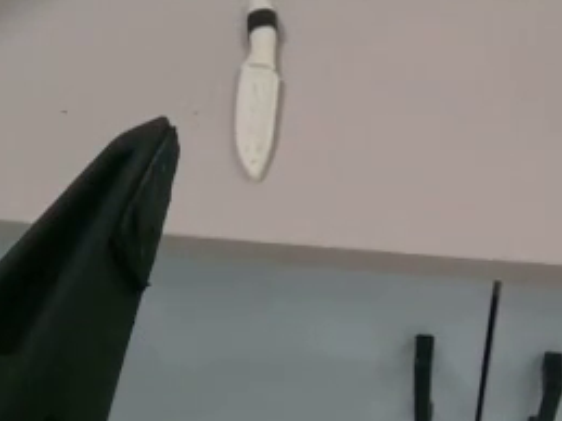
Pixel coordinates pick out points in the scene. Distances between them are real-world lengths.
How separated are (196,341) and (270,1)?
260 millimetres

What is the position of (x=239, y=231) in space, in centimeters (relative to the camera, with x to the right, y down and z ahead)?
(-2.0, 1.0, 38.1)

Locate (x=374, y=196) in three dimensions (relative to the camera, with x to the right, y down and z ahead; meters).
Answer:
(0.052, -0.008, 0.388)

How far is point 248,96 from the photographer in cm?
45.9

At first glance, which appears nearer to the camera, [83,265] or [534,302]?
[83,265]

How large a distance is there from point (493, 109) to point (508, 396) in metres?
0.199

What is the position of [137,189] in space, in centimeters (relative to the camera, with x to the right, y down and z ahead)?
(-2.0, -0.3, 10.6)

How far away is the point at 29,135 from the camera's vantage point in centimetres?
46.1

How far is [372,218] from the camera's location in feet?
1.235

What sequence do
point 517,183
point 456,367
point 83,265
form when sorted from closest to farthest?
point 83,265 < point 517,183 < point 456,367

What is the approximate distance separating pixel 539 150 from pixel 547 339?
11.6 cm

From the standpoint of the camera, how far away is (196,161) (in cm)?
42.5

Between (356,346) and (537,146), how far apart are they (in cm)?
17.1

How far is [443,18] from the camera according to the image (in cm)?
50.4

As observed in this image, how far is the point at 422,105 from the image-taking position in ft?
1.432

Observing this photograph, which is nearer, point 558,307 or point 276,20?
point 558,307

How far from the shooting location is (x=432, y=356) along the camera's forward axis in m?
0.442

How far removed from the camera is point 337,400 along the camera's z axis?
1.705ft

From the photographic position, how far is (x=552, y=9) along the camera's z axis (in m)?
0.499

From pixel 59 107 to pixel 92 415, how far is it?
0.411 meters

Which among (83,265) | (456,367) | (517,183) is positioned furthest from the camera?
(456,367)

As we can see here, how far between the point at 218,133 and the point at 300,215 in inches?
3.53
